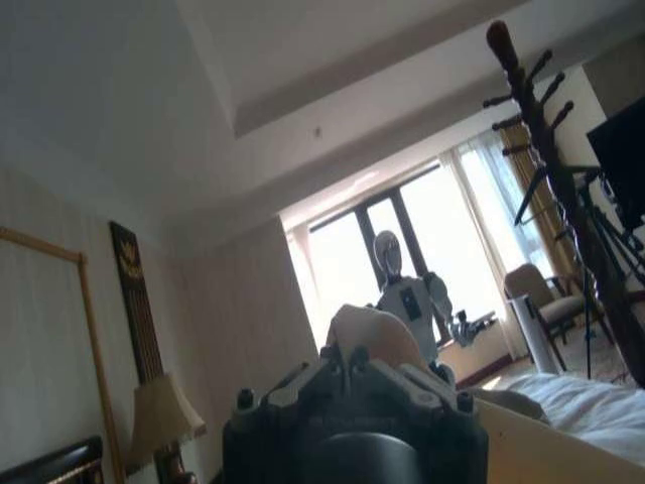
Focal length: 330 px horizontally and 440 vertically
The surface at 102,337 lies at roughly 193.7 cm from the camera.
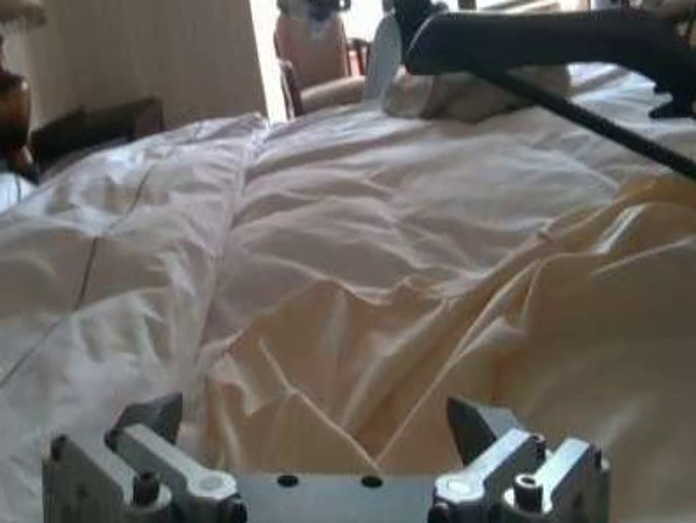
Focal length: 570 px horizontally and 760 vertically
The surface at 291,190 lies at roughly 100.8 cm from the camera.
